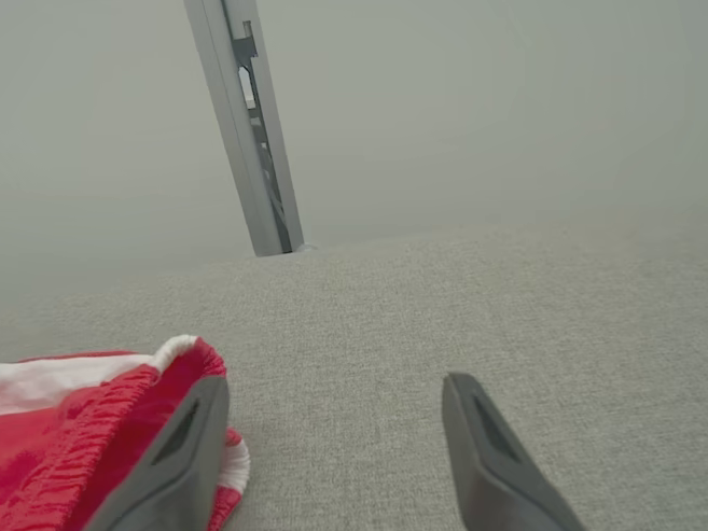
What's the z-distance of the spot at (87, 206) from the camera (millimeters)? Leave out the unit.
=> 664
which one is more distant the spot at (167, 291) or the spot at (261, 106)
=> spot at (261, 106)
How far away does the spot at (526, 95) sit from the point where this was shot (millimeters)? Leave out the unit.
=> 633
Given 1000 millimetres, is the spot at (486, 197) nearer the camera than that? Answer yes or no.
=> Yes
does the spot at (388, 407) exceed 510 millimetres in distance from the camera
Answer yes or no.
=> No
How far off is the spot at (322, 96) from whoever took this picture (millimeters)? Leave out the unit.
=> 635
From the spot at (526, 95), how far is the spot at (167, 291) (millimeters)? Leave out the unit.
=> 468
